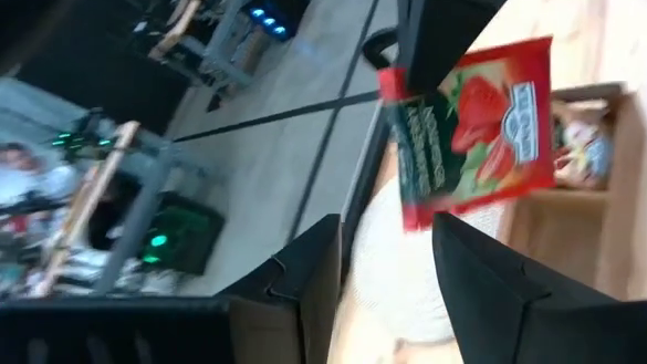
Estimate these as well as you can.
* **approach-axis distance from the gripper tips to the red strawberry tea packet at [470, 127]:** 1.5 inches.
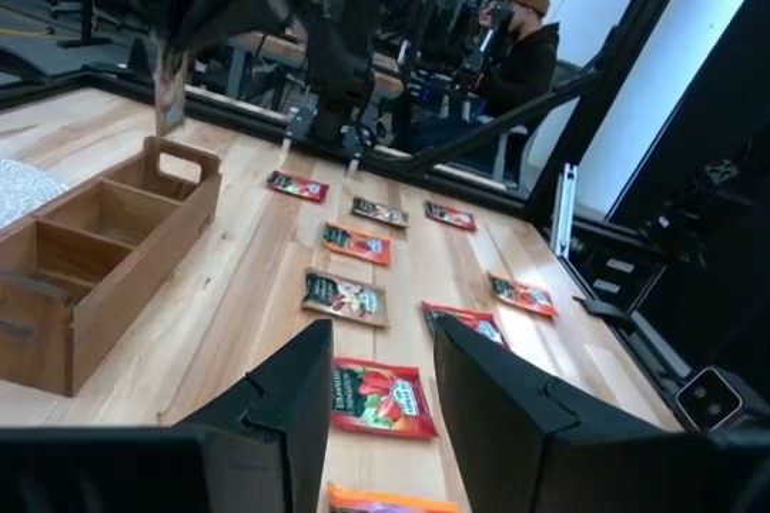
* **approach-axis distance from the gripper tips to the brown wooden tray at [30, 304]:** 3.9 inches.
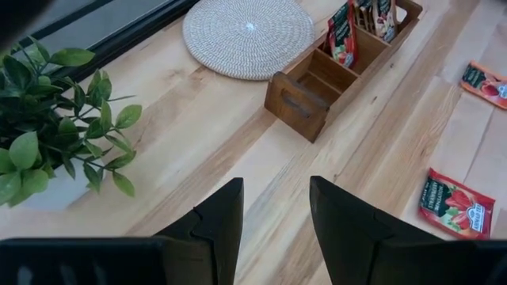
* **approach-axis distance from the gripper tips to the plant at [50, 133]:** 3.3 inches.
